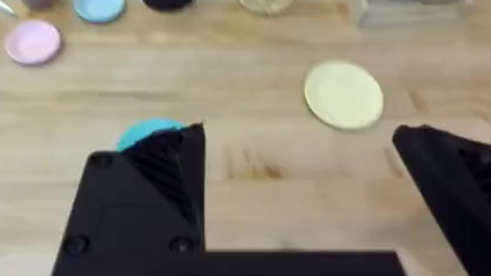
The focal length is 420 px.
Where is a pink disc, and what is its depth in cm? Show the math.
Location: (35, 39)
Opposite edges: (6, 43), (60, 43)
Size in pixels = 60 - 6 = 54 px
Real size ~ 8.1 cm
Distance from the camera = focal length * real size / size in pixels = 420 * 8.1 / 54 = 63.0 cm
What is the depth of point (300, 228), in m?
0.528
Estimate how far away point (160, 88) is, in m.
0.621
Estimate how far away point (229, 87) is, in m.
0.626
